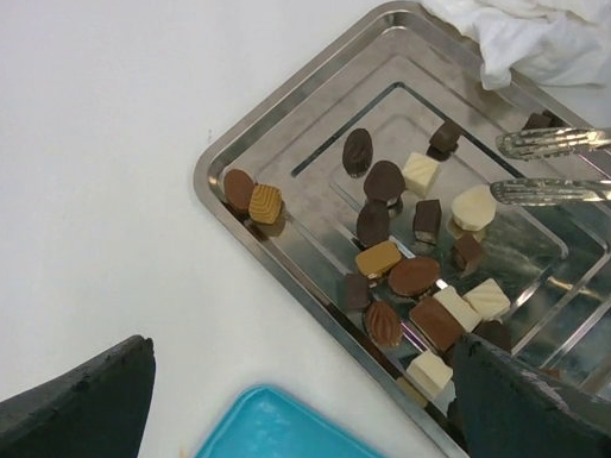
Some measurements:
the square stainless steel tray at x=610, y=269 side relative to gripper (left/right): Right.
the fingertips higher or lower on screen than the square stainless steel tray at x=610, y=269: Lower.
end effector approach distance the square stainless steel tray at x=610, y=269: 0.159 meters.
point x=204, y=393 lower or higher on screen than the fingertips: Lower.
